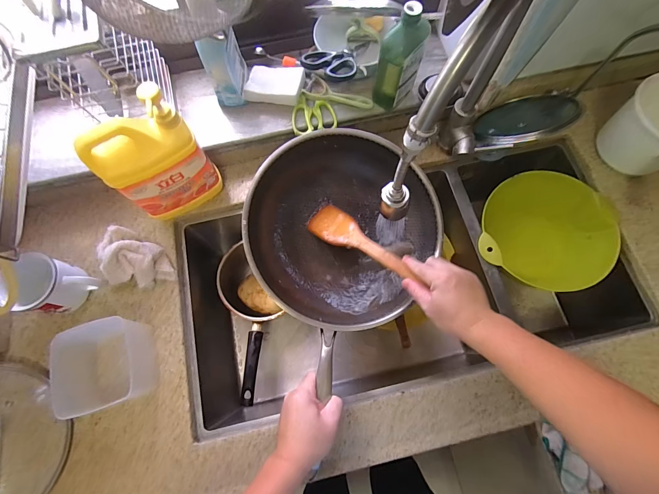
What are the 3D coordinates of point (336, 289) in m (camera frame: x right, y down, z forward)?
(0.013, 0.075, 0.584)

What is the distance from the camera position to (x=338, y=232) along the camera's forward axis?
574 mm

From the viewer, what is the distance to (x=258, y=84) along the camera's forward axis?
23.64 inches

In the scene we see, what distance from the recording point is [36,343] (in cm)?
56.1

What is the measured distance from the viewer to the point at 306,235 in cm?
60.2

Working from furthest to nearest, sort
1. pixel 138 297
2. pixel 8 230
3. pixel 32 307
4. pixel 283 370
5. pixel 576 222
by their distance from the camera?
1. pixel 283 370
2. pixel 576 222
3. pixel 138 297
4. pixel 32 307
5. pixel 8 230

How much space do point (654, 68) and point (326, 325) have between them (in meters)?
0.842

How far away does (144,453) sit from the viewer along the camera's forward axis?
511 millimetres

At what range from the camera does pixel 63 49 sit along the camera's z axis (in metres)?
0.435

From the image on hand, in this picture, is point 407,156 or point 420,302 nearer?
point 407,156

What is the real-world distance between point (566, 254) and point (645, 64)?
41.8cm

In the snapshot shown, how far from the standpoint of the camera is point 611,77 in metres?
0.690

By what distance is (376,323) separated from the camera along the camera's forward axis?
52.9cm

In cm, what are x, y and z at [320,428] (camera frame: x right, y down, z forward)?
(-1.2, 24.0, 43.2)

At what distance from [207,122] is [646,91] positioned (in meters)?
0.785

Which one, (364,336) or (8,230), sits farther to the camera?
(364,336)

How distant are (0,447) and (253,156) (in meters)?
0.637

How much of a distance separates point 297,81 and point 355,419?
23.39 inches

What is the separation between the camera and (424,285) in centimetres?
45.8

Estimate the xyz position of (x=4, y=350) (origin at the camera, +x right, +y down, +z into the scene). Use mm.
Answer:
(-552, 176, 553)

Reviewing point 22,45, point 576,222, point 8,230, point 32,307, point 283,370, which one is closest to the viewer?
point 8,230

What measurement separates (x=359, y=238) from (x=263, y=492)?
372 millimetres

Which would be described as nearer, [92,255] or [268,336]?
[92,255]
